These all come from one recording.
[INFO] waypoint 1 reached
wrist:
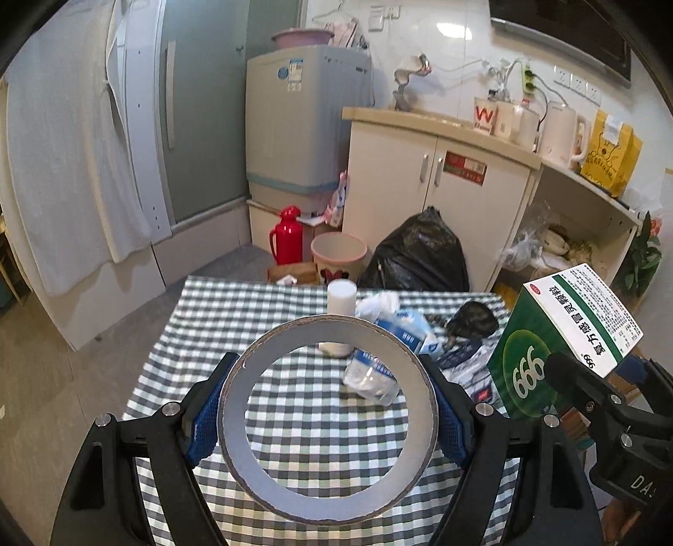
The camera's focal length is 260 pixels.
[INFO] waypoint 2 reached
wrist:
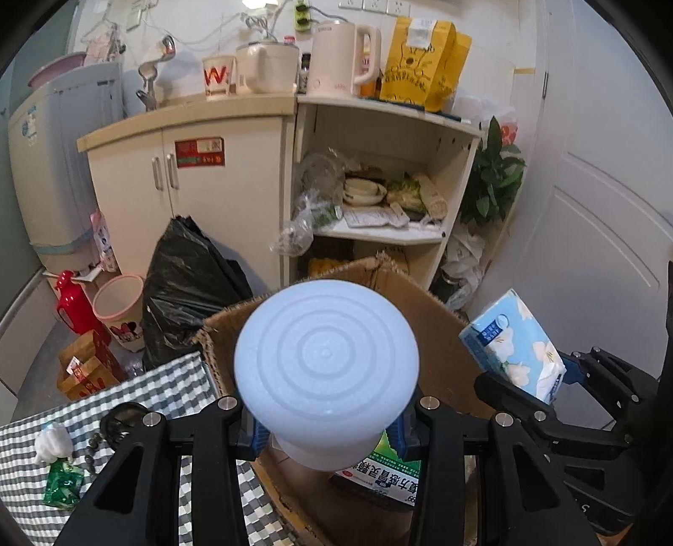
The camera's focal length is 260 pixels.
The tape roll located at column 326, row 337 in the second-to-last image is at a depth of 4 inches.
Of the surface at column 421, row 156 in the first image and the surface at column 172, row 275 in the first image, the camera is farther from the surface at column 172, row 275 in the first image.
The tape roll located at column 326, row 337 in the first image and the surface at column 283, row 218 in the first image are 39 inches apart.
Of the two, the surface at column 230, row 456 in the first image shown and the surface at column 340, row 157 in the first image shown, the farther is the surface at column 340, row 157 in the first image shown.
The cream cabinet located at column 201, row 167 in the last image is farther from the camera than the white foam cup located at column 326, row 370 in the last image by 20 inches.
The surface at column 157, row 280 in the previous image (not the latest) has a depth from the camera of 41 inches.
